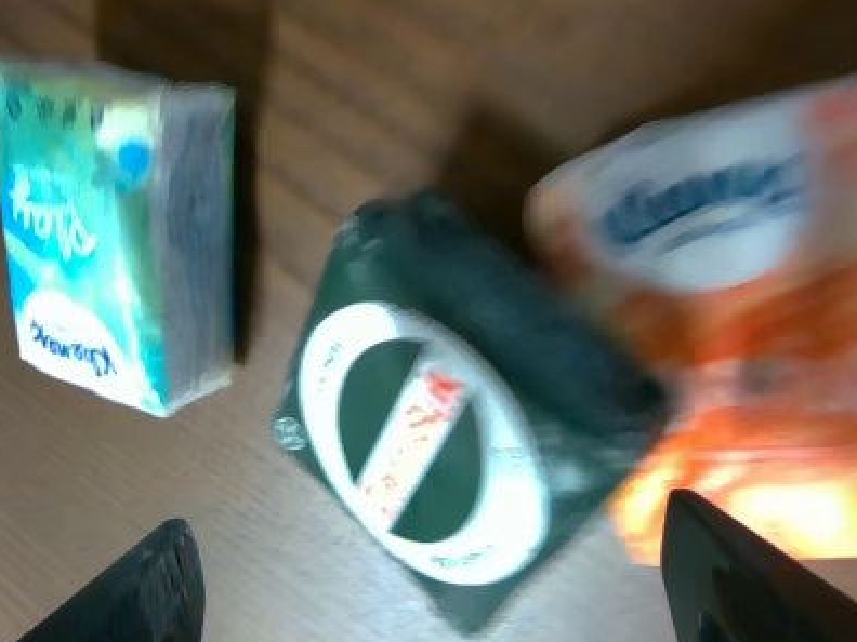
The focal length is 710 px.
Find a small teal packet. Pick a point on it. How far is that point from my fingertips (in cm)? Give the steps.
Where the fingertips would meet: pixel (409, 566), depth: about 9.5 cm
Small teal packet: pixel (111, 137), depth: about 14.1 cm
Forward = object depth - fingertip depth = 14.1 - 9.5 = 4.6 cm
Right of the fingertips: about -6.0 cm
Down from the fingertips: about -6.9 cm
Straight-line distance = sqrt(forward^2 + right^2 + down^2) = sqrt(4.6^2 + (-6.0)^2 + (-6.9)^2) = 10.2 cm
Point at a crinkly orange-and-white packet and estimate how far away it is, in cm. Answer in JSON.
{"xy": [736, 232], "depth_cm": 10.4}
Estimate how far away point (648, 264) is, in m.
0.11
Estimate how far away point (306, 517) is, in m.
0.19
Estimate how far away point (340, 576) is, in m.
0.19
